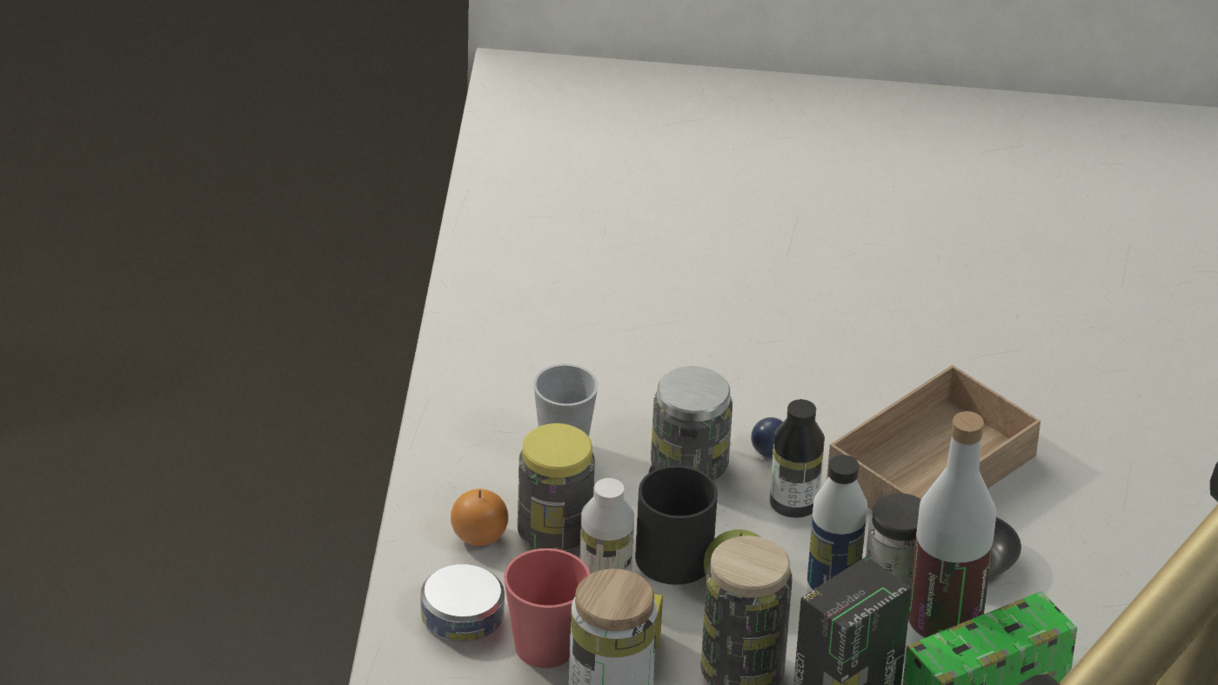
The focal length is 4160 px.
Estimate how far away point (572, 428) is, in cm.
428.0
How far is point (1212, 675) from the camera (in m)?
3.830
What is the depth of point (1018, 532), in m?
4.358
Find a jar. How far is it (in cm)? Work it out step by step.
Position in the image: (692, 421)
Edges: (688, 466), (695, 366)
Apparent size = sqrt((695 - 688)**2 + (466 - 366)**2) = 100 px
Real size ~ 10.6 cm
Distance = focal length * real size / apparent size = 4160 * 10.6 / 100 = 441.0 cm
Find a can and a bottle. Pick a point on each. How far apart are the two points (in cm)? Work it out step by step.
Can: pixel (462, 602), depth ~ 419.6 cm
Bottle: pixel (797, 461), depth ~ 431.4 cm
Difference in the image plane ~ 37.1 cm
Depth difference = 431.4 - 419.6 = 11.8 cm
Straight-line distance = sqrt(difference in the image plane**2 + depth difference**2) = sqrt(37.1**2 + 11.8**2) = 38.9 cm
